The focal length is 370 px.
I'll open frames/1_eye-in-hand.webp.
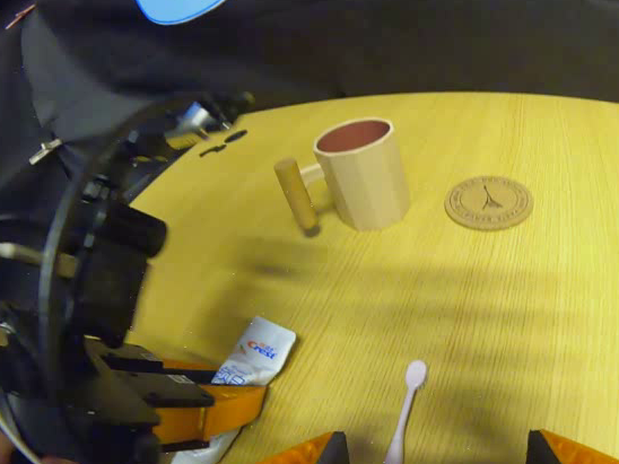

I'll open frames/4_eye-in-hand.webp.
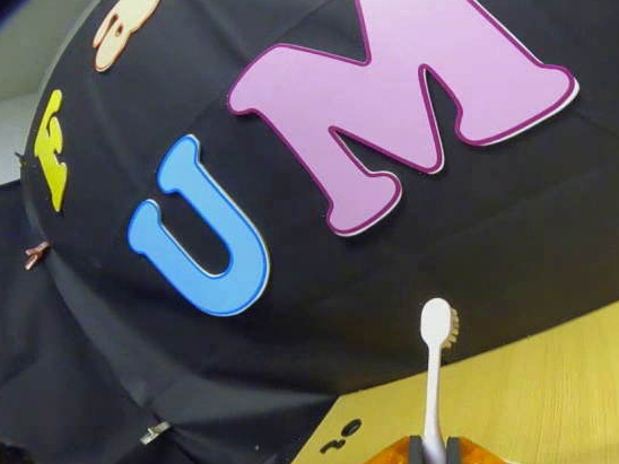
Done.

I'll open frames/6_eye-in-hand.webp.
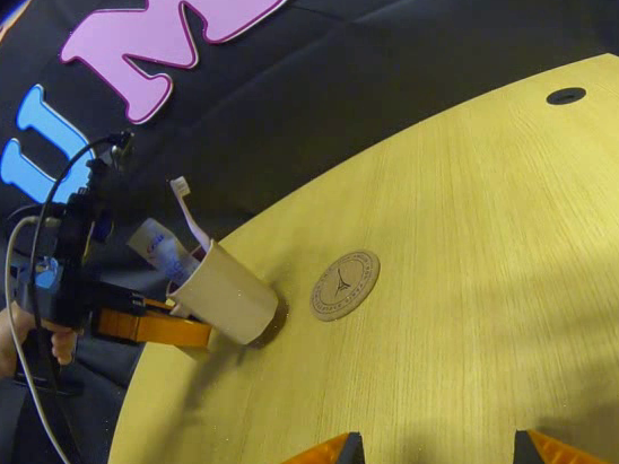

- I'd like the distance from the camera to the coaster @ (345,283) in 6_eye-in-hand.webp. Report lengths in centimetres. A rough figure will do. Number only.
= 36
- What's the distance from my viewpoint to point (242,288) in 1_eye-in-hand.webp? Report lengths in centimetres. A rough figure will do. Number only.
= 38
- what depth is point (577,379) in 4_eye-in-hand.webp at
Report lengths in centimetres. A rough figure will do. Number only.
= 31
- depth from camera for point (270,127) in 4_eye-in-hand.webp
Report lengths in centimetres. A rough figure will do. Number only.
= 47
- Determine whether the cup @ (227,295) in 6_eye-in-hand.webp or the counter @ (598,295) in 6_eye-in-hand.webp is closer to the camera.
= counter
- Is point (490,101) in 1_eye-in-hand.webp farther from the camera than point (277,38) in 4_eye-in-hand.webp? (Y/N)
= Y.
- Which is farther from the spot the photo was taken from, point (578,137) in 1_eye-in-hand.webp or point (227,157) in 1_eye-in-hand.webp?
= point (227,157) in 1_eye-in-hand.webp
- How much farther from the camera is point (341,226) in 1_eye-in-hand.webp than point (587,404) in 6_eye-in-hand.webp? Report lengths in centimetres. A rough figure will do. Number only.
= 28
